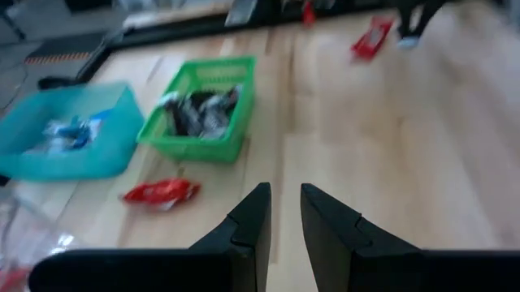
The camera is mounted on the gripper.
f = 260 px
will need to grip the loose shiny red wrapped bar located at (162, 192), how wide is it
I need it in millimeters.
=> 32 mm
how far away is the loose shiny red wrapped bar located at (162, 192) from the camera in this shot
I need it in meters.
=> 0.288 m
